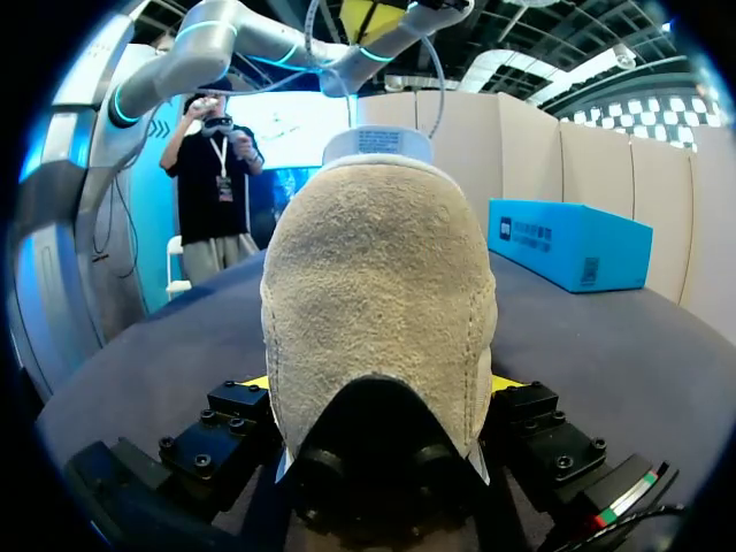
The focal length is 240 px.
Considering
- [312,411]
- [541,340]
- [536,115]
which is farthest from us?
[536,115]

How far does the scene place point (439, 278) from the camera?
0.07 meters

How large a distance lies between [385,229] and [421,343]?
0.03 m

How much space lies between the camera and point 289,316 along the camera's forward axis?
6.6 centimetres

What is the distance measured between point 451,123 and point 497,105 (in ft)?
1.38

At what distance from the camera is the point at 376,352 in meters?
0.06

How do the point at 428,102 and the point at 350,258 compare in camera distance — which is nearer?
the point at 350,258

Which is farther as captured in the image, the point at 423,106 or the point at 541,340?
the point at 423,106

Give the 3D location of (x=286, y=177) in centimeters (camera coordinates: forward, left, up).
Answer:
(186.1, 84.9, 92.4)

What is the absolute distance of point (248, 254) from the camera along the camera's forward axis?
1043mm

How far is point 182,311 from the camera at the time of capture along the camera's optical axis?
24.7cm

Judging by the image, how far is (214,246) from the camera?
2.885 ft

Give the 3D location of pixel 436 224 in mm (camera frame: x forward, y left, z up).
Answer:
(67, -15, 17)

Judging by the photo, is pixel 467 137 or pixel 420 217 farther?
pixel 467 137

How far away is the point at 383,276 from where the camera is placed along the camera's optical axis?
0.07 meters

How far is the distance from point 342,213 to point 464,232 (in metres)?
0.04

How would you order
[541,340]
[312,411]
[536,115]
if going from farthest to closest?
[536,115]
[541,340]
[312,411]

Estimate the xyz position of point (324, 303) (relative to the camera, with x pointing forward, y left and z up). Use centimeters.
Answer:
(6.4, 1.6, -0.5)

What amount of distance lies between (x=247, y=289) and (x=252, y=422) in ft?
1.04

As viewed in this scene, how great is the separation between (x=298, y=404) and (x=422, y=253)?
2.24 inches

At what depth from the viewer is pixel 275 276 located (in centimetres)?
6.9

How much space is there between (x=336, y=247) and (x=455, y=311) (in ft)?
0.12

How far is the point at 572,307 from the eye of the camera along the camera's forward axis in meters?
0.26
